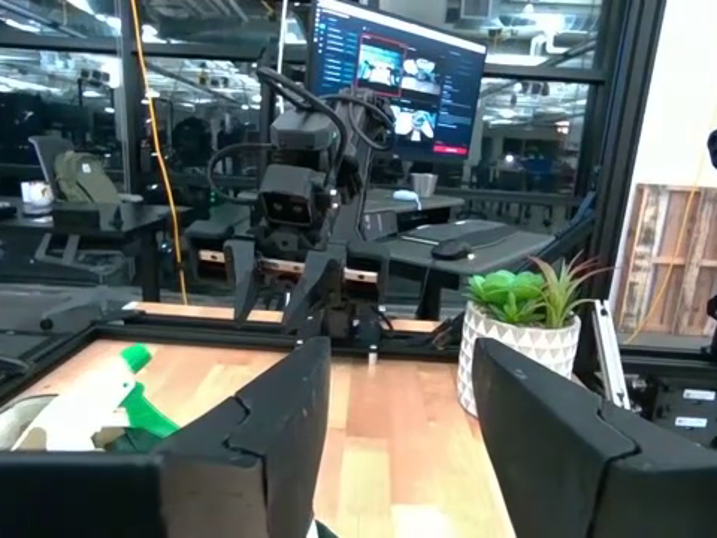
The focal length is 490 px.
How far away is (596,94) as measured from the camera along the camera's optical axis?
3441 millimetres

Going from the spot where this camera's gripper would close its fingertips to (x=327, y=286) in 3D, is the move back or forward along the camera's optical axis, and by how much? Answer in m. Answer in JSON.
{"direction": "forward", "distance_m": 0.325}

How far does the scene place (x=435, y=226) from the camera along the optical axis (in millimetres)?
1408

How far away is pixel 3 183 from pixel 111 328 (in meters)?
3.41

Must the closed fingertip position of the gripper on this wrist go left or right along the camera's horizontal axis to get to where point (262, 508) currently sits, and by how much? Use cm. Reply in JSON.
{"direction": "left", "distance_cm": 2.1}

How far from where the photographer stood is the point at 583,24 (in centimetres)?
341.0

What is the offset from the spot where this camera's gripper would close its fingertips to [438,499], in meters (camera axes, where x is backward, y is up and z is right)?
(-0.326, -0.189, 0.063)

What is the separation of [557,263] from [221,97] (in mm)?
3150

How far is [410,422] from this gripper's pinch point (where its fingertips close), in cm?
47.8

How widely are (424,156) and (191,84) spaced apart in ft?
8.09

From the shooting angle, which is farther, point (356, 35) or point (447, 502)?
point (356, 35)

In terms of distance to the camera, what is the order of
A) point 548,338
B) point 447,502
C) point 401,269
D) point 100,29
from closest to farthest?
point 447,502 → point 548,338 → point 401,269 → point 100,29

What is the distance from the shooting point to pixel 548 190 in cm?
363.3

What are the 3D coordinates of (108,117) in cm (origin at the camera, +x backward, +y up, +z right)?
(-334.1, 105.6, -174.3)

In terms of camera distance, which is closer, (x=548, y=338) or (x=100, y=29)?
(x=548, y=338)

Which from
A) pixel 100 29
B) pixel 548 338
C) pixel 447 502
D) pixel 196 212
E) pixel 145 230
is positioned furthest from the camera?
pixel 100 29

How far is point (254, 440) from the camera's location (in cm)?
6.1

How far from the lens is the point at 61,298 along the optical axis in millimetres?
3214

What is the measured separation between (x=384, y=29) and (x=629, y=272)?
9.149 feet

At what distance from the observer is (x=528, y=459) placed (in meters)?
0.08

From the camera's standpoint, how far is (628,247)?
324.0cm

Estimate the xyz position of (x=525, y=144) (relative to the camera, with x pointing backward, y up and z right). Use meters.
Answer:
(-3.563, 0.918, 1.225)

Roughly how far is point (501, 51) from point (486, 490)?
357.6 cm

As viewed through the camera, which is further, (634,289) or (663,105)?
(634,289)

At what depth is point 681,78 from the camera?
116.72 inches

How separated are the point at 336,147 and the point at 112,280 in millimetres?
3040

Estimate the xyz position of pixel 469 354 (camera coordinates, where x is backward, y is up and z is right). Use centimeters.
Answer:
(-57.3, -10.2, 13.2)
